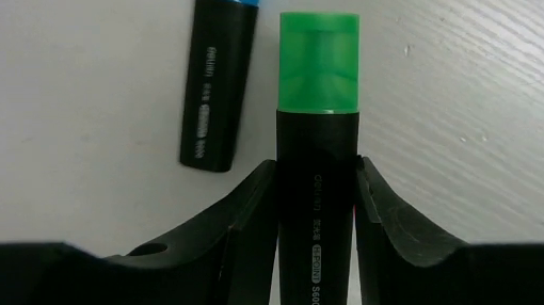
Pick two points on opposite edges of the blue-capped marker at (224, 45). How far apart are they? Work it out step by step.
True size ~ 2.3 cm
Endpoints: (191, 40), (250, 50)
Size in the image = sqrt((250 - 191)**2 + (50 - 40)**2) = 60 px
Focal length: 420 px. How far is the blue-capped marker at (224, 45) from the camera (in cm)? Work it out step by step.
Distance = focal length * true size / size in the image = 420 * 2.3 / 60 = 16.1 cm
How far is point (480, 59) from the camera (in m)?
0.176
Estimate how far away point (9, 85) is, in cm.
19.0
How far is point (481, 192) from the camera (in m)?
0.180
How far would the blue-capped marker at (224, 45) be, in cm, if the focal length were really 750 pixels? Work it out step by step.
Distance = focal length * true size / size in the image = 750 * 2.3 / 60 = 28.7 cm
